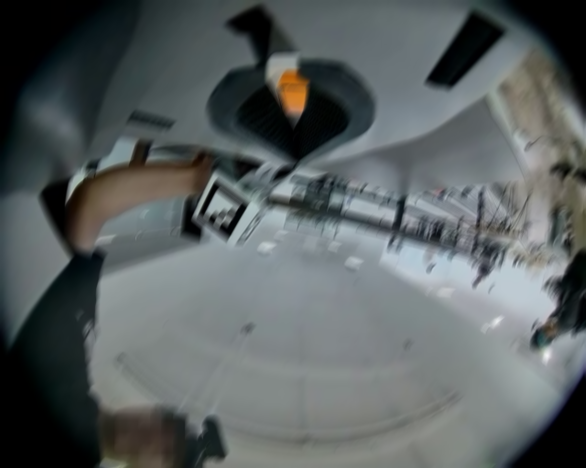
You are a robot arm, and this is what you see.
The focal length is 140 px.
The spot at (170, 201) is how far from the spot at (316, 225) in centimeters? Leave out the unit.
580
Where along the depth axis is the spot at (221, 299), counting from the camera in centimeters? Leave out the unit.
318
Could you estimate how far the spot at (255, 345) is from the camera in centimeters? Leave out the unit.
217
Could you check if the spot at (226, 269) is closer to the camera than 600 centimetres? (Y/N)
Y
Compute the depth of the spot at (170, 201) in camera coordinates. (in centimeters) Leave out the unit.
341
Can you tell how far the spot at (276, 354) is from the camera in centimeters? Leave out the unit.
210
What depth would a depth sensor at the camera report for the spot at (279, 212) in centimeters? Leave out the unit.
641
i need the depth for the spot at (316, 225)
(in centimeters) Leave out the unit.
650
